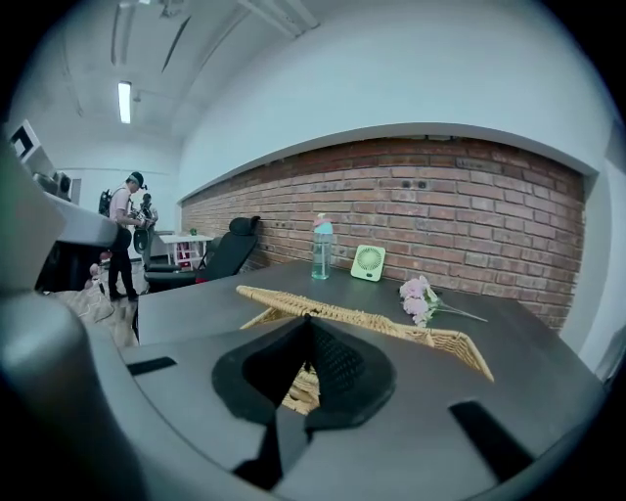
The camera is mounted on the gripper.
Q1. The point at 369,273 closer than 30 cm to the lens?
A1. no

Q2. For this image, determine the depth of the point at 254,168. (in cm)
A2. 115.7 cm

Q3. Which is more close to camera, the point at 301,195 or the point at 383,262?
A3. the point at 383,262

